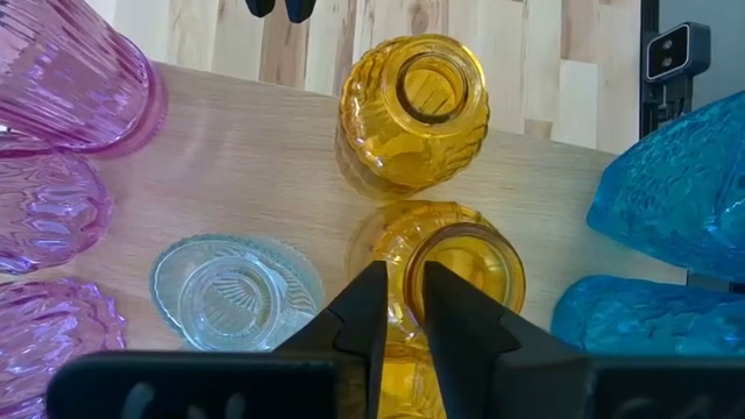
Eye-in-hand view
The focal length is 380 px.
After a vertical flip (top swapped with bottom), which half of the image would the pink vase at column 84, row 94 be in, right or left?
Answer: left
If the image is revealed gradually from the bottom up, which of the pink vase at column 84, row 94 or the blue vase at column 668, row 204 appears first?
Answer: the blue vase
Counting objects from the left edge of the photo, would the pink vase at column 84, row 94 be counted before the yellow vase at column 414, row 103?
Answer: yes
For someone standing behind the camera and facing the same way, is the blue vase at column 668, row 204 to their left or right of the yellow vase at column 414, row 103?
Answer: right
